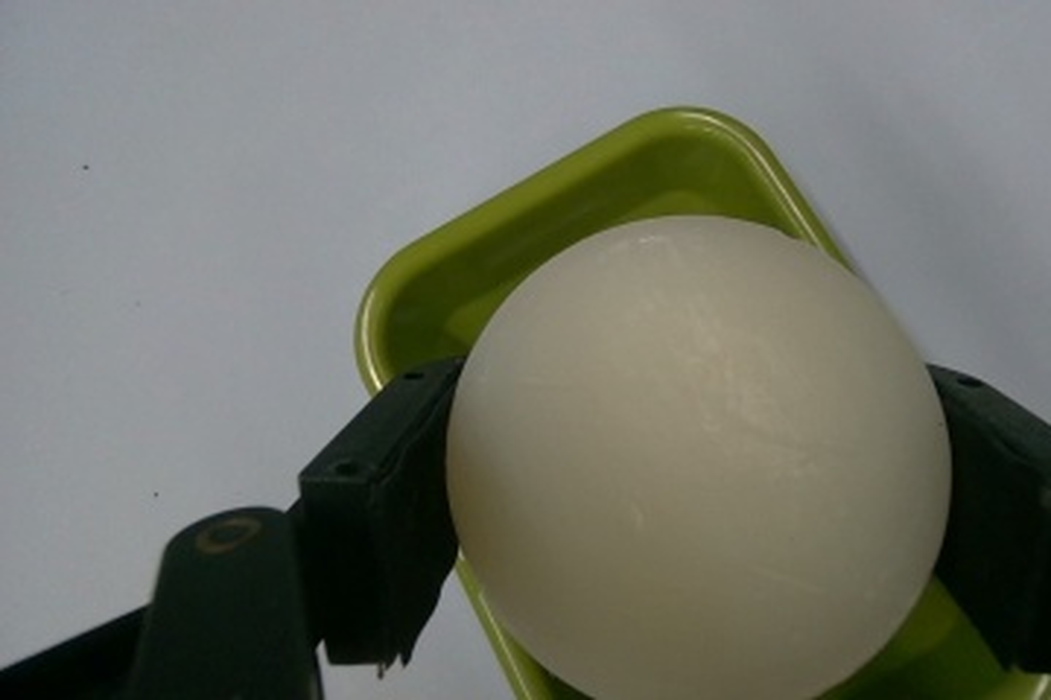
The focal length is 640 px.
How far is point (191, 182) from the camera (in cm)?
17.6
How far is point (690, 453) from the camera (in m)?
0.071
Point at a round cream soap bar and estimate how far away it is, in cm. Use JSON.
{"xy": [699, 450], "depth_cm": 7.1}
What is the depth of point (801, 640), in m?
0.072
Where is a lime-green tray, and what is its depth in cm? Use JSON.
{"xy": [681, 161], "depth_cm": 13.6}
